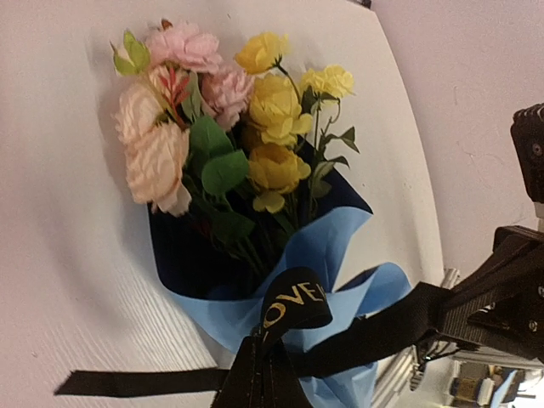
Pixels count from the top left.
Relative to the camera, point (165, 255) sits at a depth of 19 cm.
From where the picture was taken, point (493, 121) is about 49 cm away.
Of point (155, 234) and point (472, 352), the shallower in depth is point (155, 234).
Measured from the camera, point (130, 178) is 18 cm away.
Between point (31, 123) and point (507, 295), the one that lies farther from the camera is point (31, 123).
